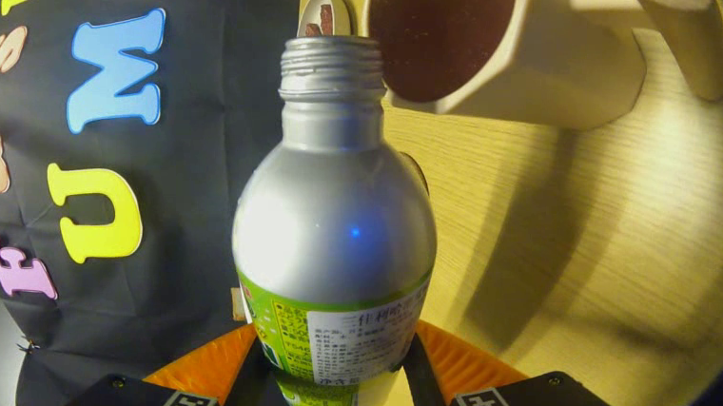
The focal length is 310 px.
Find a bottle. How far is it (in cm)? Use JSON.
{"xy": [334, 239], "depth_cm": 7.4}
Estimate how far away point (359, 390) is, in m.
0.106
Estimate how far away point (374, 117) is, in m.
0.080
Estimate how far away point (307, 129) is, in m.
0.078
